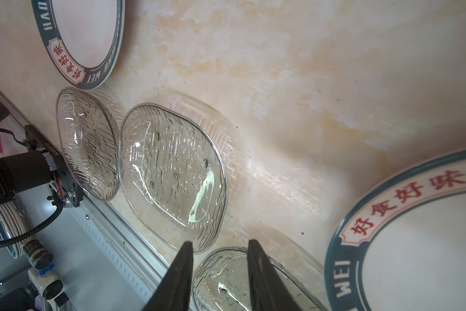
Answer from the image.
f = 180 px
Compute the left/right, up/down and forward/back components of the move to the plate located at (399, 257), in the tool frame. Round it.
Right: 12 centimeters; down: 2 centimeters; forward: 1 centimeter

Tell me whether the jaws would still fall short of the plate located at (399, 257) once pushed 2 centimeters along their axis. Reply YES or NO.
NO

